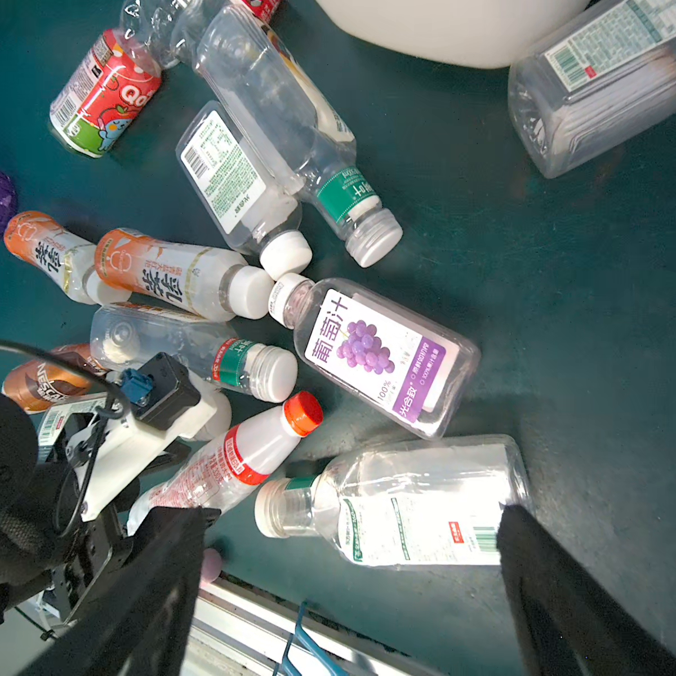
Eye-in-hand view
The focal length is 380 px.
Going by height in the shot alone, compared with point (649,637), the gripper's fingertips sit higher.
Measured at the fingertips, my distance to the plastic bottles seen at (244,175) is 28 centimetres.
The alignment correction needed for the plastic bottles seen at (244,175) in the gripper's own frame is 8 centimetres left and 4 centimetres up.
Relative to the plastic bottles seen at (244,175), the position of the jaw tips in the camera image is lower.
